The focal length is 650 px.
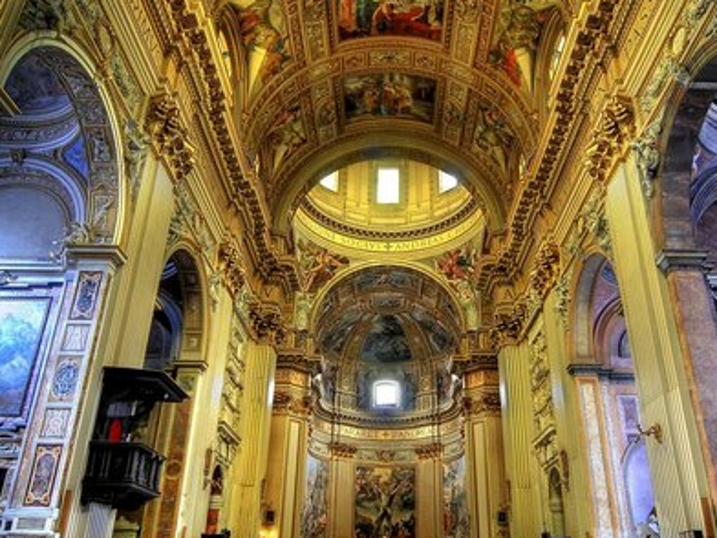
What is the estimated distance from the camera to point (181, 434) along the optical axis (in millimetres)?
12256

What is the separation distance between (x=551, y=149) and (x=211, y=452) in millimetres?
9547

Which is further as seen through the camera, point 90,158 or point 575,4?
point 575,4

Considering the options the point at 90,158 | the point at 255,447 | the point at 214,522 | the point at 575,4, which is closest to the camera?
the point at 90,158

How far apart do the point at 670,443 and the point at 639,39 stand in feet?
19.9

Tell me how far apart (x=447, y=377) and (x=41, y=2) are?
2879 cm

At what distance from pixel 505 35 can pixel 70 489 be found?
1317cm

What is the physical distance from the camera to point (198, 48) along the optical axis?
11842mm

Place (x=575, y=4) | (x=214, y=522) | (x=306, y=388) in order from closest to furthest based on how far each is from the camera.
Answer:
(x=575, y=4), (x=214, y=522), (x=306, y=388)

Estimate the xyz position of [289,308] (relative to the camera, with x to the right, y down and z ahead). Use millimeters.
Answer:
(-2442, 1413, 23514)

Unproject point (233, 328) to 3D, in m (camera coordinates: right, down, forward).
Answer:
(-3.04, 1.45, 16.01)

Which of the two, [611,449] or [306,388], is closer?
[611,449]

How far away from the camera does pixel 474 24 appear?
1577 centimetres

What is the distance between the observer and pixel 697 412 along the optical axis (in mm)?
7824

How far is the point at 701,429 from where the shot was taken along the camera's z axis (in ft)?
25.4

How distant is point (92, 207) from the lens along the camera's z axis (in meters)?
9.63

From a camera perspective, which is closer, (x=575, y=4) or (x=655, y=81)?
(x=655, y=81)

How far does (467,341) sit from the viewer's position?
24.9m

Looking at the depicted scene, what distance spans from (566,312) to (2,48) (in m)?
11.1

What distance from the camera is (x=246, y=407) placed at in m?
17.6

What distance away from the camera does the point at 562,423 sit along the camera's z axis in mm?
13717

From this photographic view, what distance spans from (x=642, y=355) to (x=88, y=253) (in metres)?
8.07

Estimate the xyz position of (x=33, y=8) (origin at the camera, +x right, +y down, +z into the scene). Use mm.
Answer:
(-3593, -2896, 7332)
